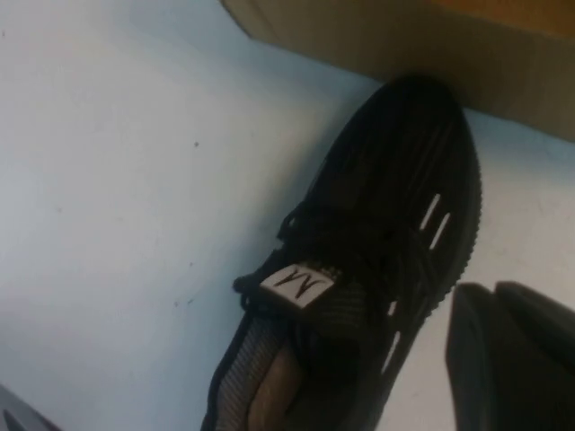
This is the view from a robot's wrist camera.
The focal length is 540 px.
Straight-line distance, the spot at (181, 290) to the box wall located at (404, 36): 23 centimeters.
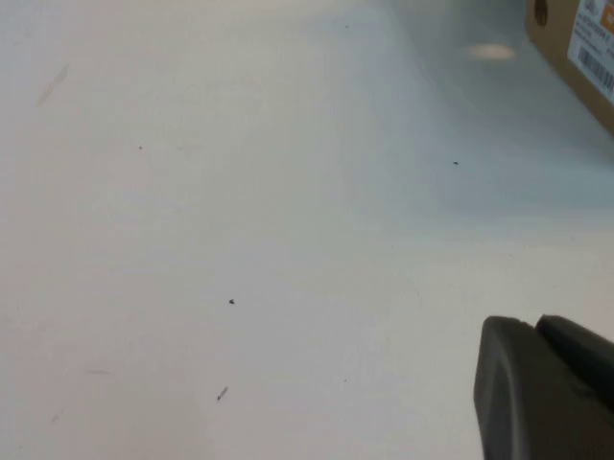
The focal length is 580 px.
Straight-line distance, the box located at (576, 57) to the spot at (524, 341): 37 centimeters.
